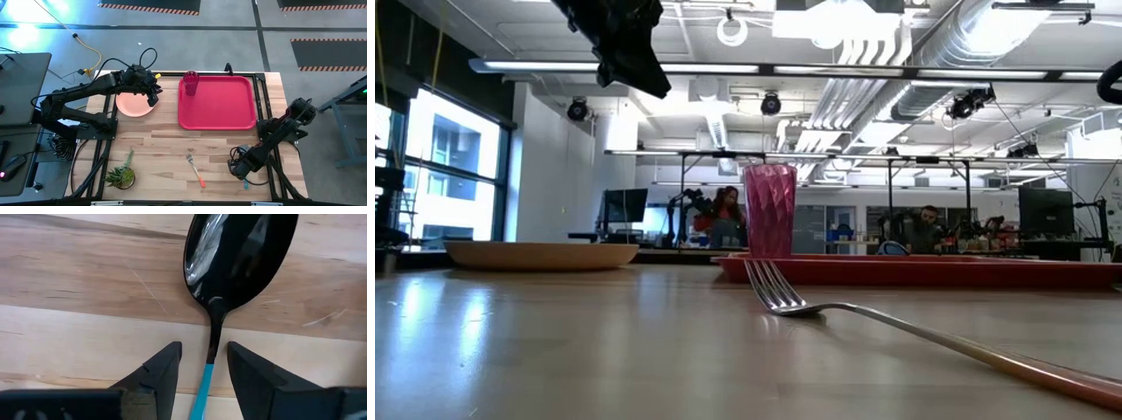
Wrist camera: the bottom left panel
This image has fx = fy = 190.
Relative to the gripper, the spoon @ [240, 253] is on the right.
